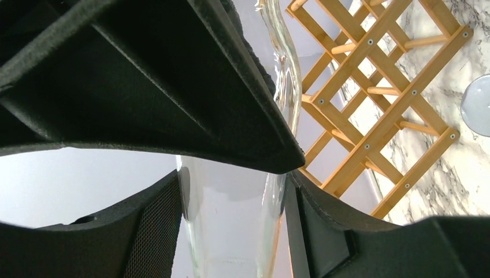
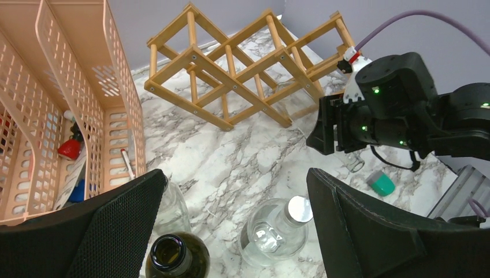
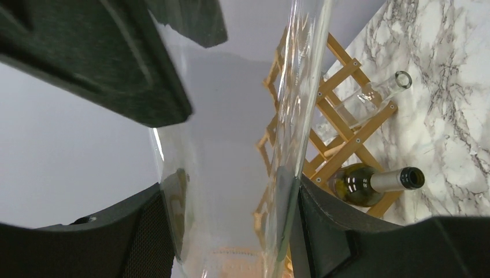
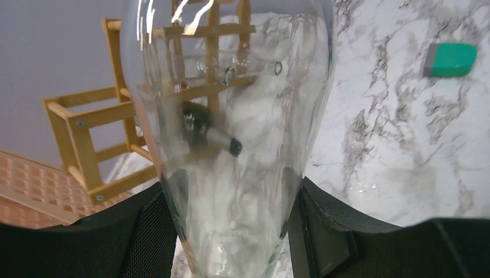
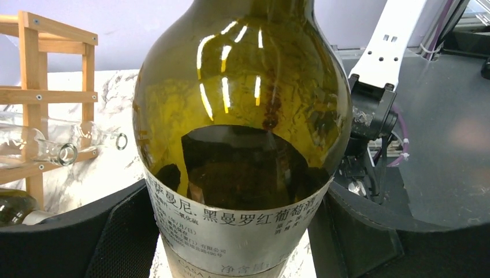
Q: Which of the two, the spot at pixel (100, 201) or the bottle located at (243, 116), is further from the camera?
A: spot at pixel (100, 201)
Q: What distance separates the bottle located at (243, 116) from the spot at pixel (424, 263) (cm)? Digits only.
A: 5.4
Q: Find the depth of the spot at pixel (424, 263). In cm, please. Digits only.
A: 5.4
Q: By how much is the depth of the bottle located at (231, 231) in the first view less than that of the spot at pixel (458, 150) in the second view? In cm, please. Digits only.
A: 15.2
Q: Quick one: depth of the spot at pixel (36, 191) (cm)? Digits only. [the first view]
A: 66.4
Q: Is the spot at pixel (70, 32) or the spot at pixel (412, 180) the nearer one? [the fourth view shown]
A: spot at pixel (412, 180)
